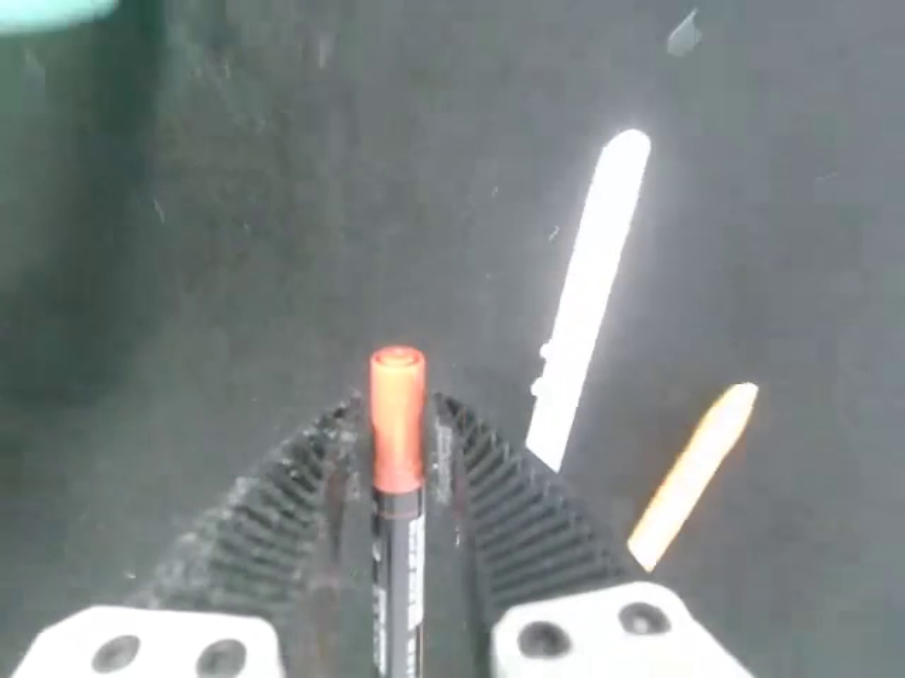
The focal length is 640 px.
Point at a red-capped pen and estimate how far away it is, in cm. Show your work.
Position in the image: (398, 403)
Edges: (374, 512), (423, 512)
Apparent size = 423 − 374 = 49 px
Actual size ≈ 1.0 cm
Depth = focal length × actual size ÷ apparent size = 640 × 1.0 ÷ 49 = 13.1 cm
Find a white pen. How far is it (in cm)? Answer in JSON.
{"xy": [587, 297], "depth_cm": 21.2}
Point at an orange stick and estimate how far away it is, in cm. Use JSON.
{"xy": [693, 473], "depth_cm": 22.5}
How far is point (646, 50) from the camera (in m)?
0.20
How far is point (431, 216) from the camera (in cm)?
20.0
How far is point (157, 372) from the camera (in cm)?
19.2
